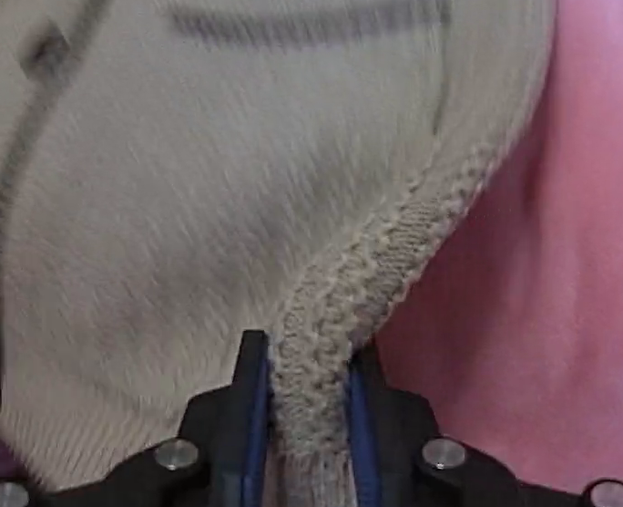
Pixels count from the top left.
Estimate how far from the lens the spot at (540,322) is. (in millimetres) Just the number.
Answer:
145
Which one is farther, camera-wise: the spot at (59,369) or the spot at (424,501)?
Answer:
spot at (59,369)
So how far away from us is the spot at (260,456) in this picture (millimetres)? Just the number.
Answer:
87
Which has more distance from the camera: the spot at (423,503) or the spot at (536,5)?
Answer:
spot at (536,5)
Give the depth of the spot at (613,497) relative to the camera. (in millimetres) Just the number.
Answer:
68
